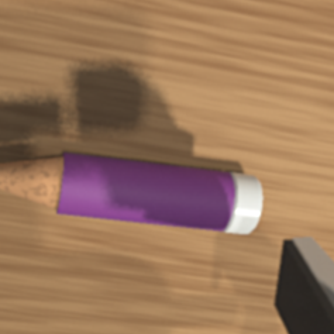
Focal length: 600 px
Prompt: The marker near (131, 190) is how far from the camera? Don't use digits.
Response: seventeen centimetres

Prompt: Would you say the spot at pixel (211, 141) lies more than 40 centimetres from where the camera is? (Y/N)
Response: N

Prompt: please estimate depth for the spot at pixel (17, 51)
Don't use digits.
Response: seventeen centimetres

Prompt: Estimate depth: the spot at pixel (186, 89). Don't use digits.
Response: eighteen centimetres

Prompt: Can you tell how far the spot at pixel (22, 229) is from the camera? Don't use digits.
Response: nineteen centimetres

